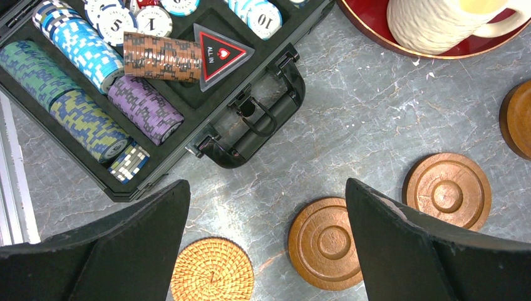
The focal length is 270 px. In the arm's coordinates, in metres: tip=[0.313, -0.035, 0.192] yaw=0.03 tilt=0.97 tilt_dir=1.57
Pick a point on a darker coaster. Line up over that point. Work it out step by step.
Darker coaster: pixel (515, 111)
Going straight down, the gripper lands at: (263, 179)
Gap right in the image ≈ 0.321 m
Gap up in the image ≈ 0.082 m
Image right, in the arm's axes = (cos(yaw), sin(yaw)) = (cos(0.03), sin(0.03)) = (1.000, 0.030)
Image up, in the arm's axes = (-sin(yaw), cos(yaw)) = (-0.030, 1.000)
Move = gap right × image right + gap up × image up = 0.321 × (1.000, 0.030) + 0.082 × (-0.030, 1.000) = (0.319, 0.092) m
New position = tip + move = (0.313, -0.035) + (0.319, 0.092) = (0.632, 0.057) m
Distance to move = √(0.319² + 0.092²) = 0.332 m
Lined up before moving (within 0.02 m)? 0.332 ≥ 0.02, so no
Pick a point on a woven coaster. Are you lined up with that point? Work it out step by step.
Woven coaster: pixel (213, 277)
Going straight down, the gripper lands at: (263, 179)
Gap right in the image ≈ -0.060 m
Gap up in the image ≈ -0.113 m
Image right, in the arm's axes = (cos(yaw), sin(yaw)) = (cos(0.03), sin(0.03)) = (1.000, 0.030)
Image up, in the arm's axes = (-sin(yaw), cos(yaw)) = (-0.030, 1.000)
Move = gap right × image right + gap up × image up = -0.060 × (1.000, 0.030) + (-0.113) × (-0.030, 1.000) = (-0.057, -0.115) m
New position = tip + move = (0.313, -0.035) + (-0.057, -0.115) = (0.256, -0.150) m
Distance to move = √((-0.057)² + (-0.115)²) = 0.128 m
Lined up (within 0.02 m)? 0.128 ≥ 0.02, so no
